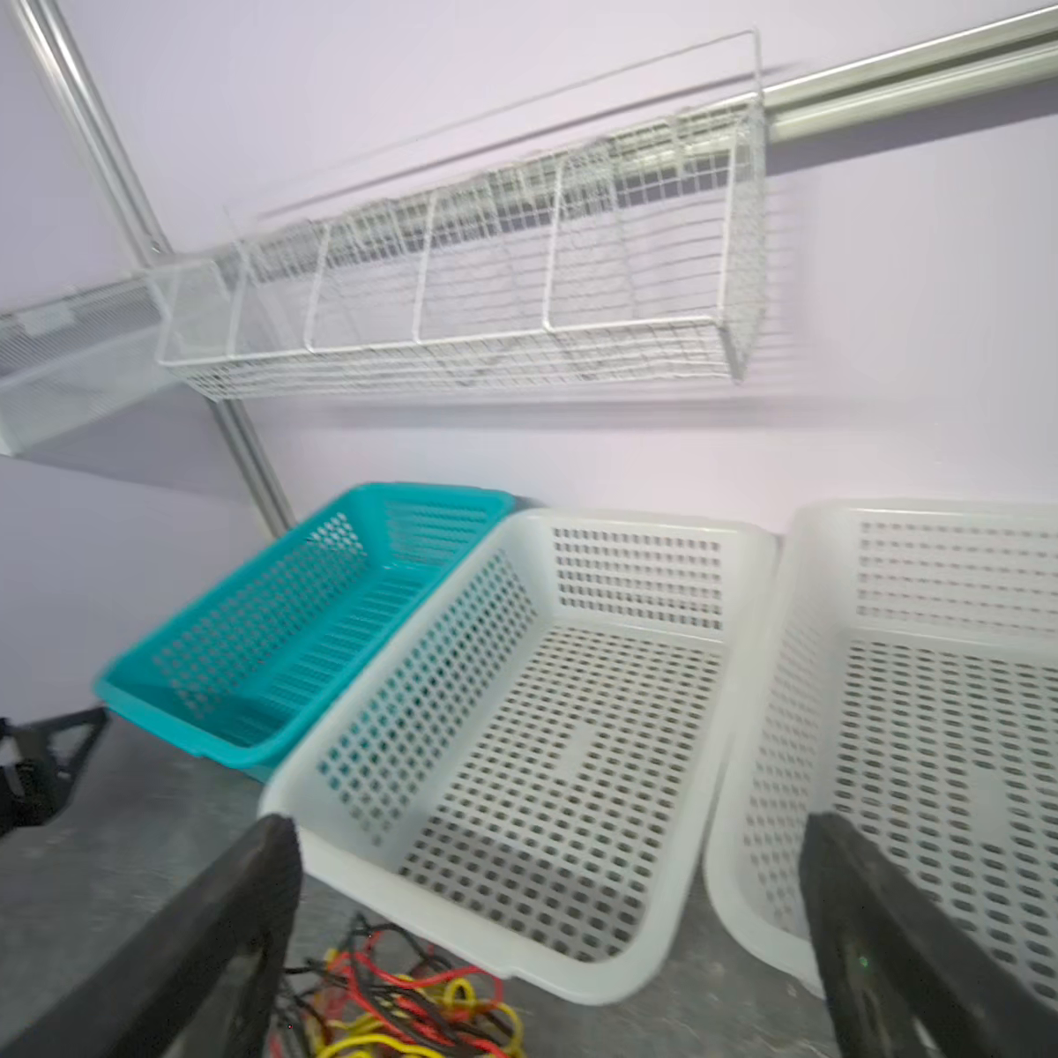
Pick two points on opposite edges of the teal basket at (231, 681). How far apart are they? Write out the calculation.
Real size: about 36.0 cm
Opposite edges: (170, 741), (405, 484)
Size in pixels = sqrt((405 - 170)^2 + (741 - 484)^2) = 348 px
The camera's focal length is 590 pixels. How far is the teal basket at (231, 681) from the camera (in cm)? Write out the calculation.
Distance = focal length * real size / size in pixels = 590 * 36.0 / 348 = 61.0 cm
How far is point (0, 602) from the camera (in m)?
0.65
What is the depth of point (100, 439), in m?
0.73
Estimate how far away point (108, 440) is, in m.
0.74
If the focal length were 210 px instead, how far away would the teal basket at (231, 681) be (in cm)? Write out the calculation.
Distance = focal length * real size / size in pixels = 210 * 36.0 / 348 = 21.7 cm
